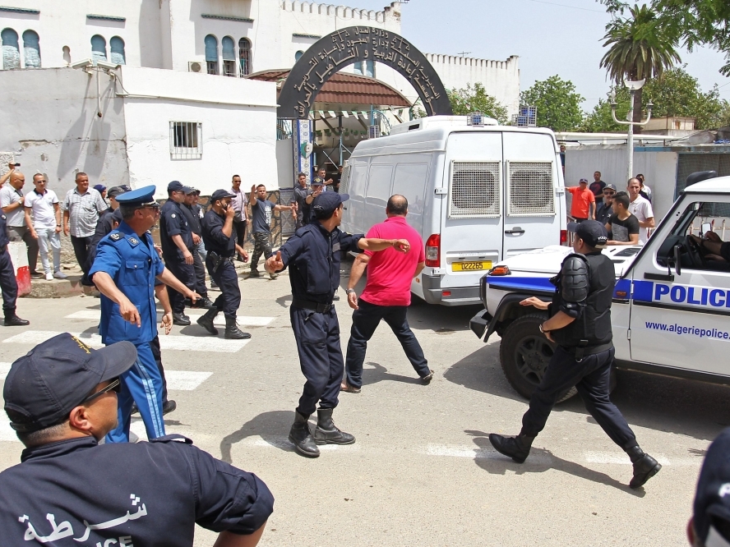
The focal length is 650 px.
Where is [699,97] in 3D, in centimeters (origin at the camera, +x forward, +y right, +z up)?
(4781, 2464, 1297)

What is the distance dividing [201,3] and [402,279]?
2447cm

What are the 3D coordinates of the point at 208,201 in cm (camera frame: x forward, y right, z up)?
(1377, -334, 153)

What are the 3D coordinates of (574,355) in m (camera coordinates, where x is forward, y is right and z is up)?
(4.21, 1.36, -0.53)

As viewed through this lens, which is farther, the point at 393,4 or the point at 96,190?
the point at 393,4

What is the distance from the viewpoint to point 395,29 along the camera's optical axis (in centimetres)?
3257

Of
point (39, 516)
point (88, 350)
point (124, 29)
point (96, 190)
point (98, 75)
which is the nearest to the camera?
point (39, 516)

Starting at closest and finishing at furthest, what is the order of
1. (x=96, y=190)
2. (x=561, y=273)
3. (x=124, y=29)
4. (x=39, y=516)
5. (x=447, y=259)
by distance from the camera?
(x=39, y=516), (x=561, y=273), (x=447, y=259), (x=96, y=190), (x=124, y=29)

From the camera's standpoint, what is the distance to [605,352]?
166 inches

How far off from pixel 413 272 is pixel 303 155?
10.7 m

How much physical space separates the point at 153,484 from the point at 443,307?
810 centimetres

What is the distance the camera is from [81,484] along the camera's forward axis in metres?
1.55

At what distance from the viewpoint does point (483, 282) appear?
6.23 m

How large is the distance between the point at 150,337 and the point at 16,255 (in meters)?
7.64

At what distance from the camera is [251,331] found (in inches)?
329

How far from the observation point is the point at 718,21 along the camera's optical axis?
30.2 feet

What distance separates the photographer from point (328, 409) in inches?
192

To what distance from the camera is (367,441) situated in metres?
4.98

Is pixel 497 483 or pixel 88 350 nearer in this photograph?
pixel 88 350

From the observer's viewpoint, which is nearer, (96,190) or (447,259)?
(447,259)

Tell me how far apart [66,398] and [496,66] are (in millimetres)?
40320

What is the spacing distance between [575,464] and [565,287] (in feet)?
4.43

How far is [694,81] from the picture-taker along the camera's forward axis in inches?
1898
